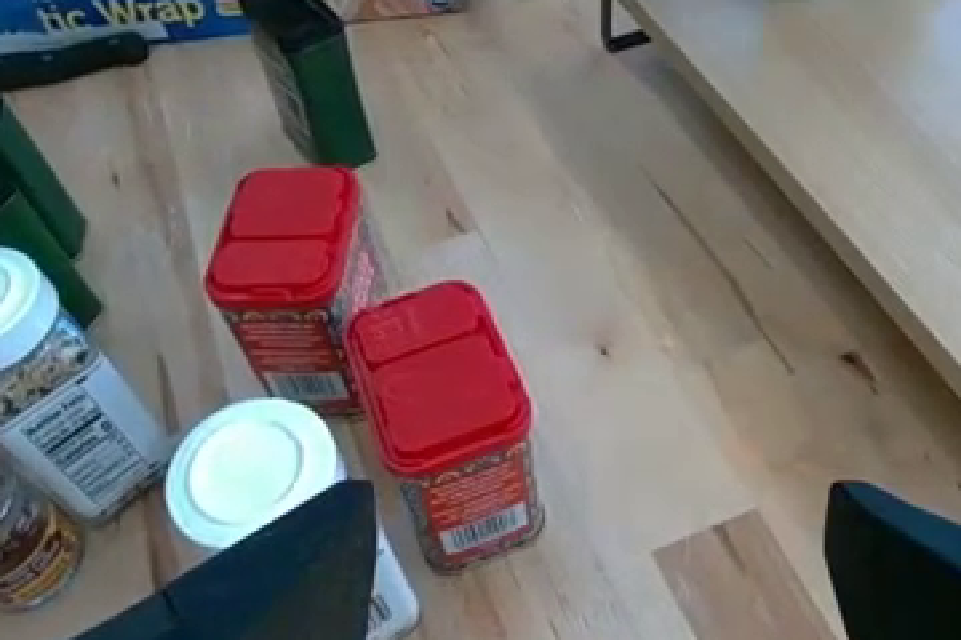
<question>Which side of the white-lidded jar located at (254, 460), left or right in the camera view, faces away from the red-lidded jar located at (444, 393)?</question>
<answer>left</answer>
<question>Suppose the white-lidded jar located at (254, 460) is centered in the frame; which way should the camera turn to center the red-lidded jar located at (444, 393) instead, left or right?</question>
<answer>right</answer>
